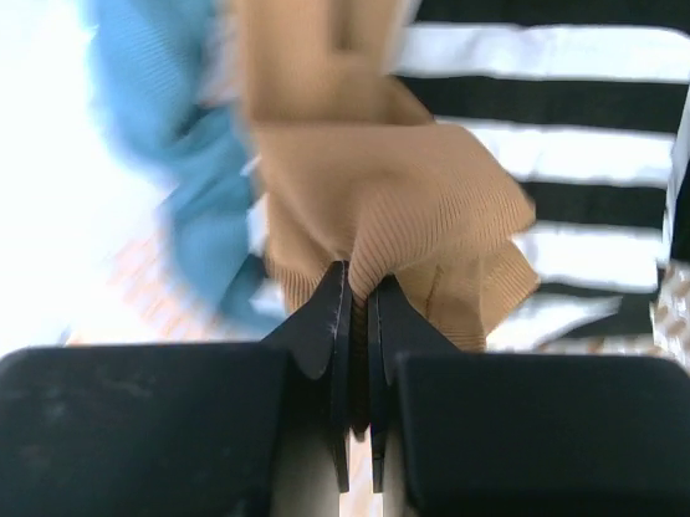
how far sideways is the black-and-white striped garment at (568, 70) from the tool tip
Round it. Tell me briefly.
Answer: 0.08 m right, approximately.
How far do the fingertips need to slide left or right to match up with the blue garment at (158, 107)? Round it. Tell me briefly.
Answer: Probably 0.08 m left.
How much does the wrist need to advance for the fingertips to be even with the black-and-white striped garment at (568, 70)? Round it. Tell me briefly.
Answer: Looks like 0.08 m.
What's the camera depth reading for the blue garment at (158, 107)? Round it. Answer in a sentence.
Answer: I'd say 0.18 m.
